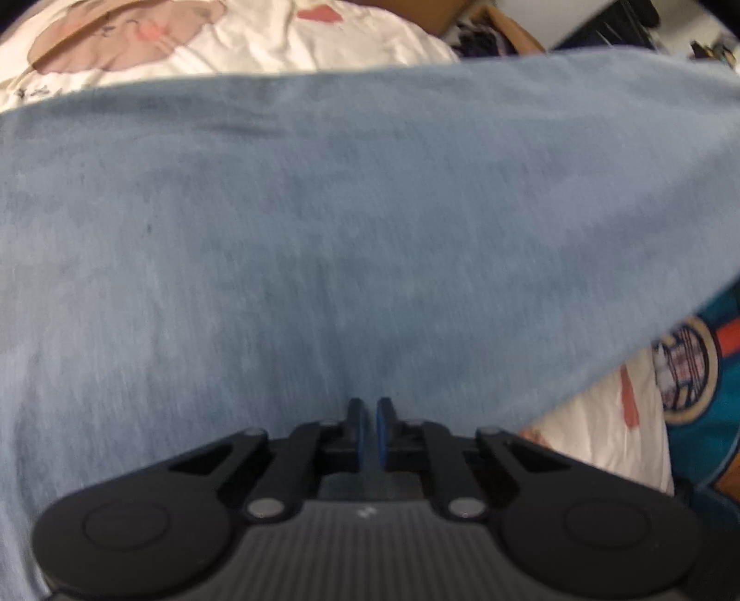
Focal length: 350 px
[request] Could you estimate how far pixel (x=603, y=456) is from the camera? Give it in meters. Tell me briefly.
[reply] From where the picture was taken, pixel (x=603, y=456) is about 0.28 m away.
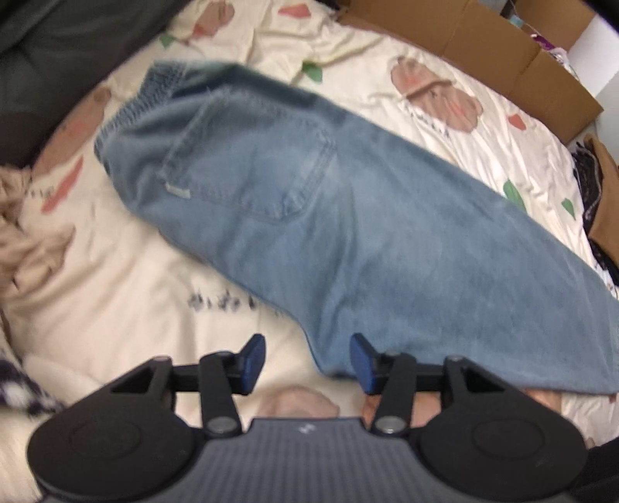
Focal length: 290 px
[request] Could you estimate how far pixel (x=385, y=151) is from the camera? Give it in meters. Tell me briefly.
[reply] From where the picture was taken, pixel (x=385, y=151) is about 0.33 m away.
